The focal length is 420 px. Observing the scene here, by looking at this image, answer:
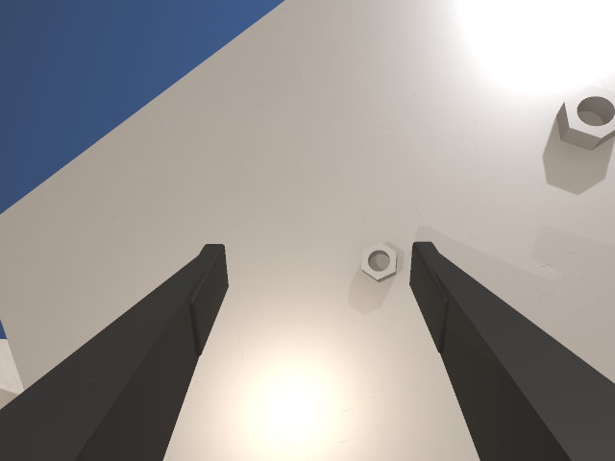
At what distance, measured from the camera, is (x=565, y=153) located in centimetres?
31.8

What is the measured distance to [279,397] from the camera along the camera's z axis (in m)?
0.32

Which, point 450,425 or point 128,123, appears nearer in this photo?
point 450,425

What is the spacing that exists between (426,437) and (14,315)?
384 millimetres

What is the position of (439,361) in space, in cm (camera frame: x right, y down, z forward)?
(9.6, 9.5, 30.0)

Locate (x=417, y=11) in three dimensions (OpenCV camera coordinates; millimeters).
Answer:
(103, -205, 387)

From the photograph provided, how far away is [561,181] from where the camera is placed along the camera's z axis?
313 millimetres

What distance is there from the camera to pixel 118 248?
39.7cm

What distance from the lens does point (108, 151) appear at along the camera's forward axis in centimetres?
43.3

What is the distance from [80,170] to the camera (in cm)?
43.5

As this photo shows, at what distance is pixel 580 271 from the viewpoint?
0.29 metres

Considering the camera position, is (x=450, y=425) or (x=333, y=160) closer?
(x=450, y=425)

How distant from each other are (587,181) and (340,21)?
263 millimetres

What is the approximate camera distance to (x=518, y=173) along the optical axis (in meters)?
0.32

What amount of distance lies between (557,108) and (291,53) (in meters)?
0.24

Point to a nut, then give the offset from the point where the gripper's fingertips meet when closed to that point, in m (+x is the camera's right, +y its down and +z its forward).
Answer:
[379, 251], offset (0.051, 0.003, 0.165)

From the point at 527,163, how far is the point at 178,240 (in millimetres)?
302
